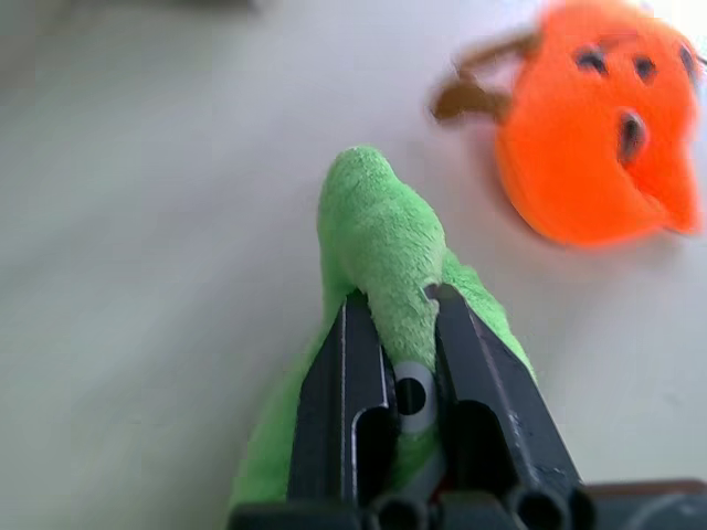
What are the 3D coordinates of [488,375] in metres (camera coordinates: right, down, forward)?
(0.020, 0.016, 0.062)

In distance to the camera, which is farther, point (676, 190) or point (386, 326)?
point (676, 190)

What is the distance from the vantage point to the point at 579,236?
15.4 centimetres

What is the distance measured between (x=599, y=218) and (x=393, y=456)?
0.127m

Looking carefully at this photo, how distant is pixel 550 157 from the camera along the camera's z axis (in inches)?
5.71

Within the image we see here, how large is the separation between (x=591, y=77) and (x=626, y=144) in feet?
0.082

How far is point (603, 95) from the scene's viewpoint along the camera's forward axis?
5.63 inches

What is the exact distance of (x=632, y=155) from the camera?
14.6cm

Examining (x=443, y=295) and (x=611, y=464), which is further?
(x=611, y=464)

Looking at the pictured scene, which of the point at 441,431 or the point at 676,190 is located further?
the point at 676,190

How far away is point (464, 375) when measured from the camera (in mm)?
61

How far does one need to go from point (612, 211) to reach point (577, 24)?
6.5 centimetres

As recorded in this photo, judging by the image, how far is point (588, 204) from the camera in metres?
0.148

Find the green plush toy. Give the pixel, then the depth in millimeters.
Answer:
(380,237), 86 millimeters

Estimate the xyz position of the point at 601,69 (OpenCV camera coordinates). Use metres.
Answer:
(0.085, -0.066, 0.144)

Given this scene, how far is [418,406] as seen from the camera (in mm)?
64

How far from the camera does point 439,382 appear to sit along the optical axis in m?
0.064

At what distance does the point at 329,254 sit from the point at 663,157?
0.126 meters
